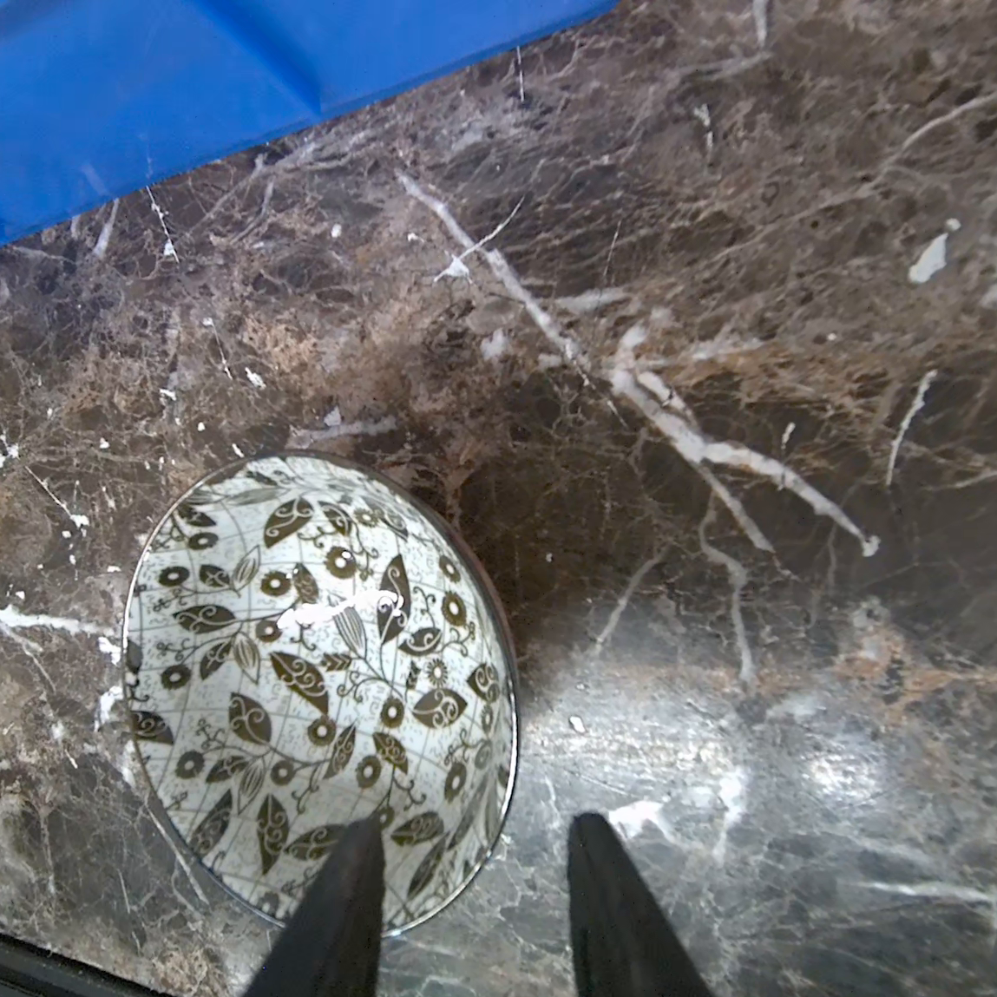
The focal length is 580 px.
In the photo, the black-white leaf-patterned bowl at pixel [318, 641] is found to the left of the gripper.
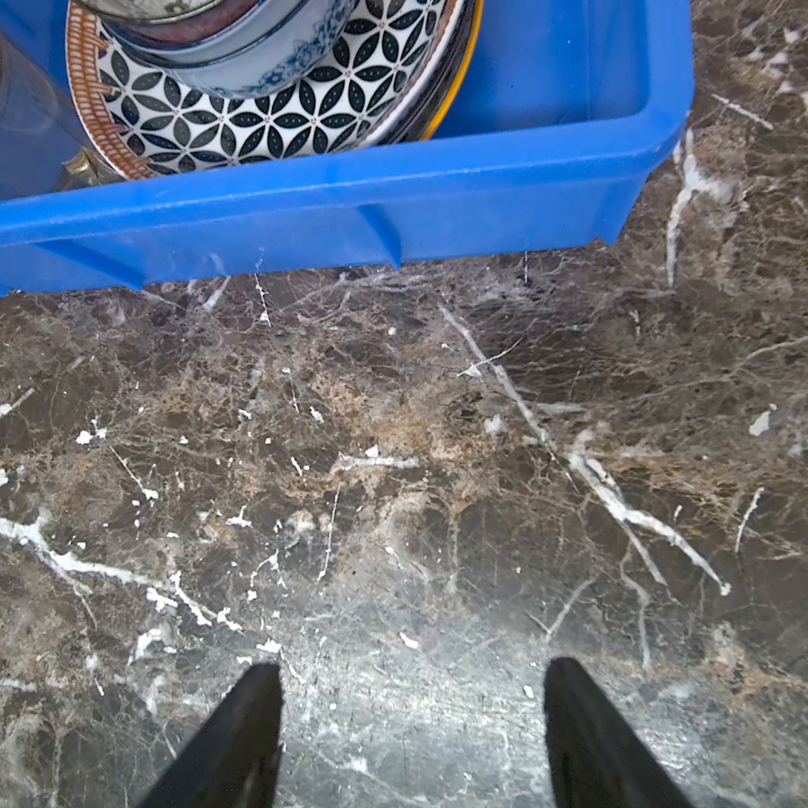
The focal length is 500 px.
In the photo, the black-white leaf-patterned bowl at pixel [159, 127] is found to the left of the gripper.
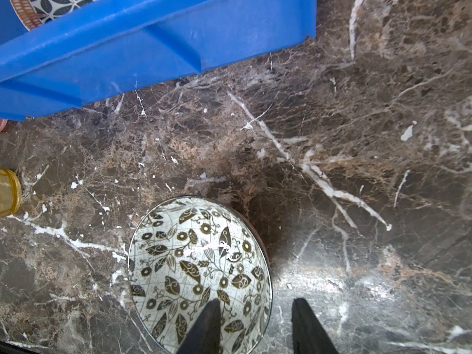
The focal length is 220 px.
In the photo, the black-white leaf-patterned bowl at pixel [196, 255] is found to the left of the gripper.
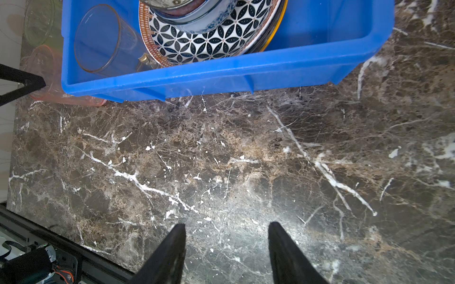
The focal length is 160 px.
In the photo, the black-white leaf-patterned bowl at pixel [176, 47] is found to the left of the gripper.
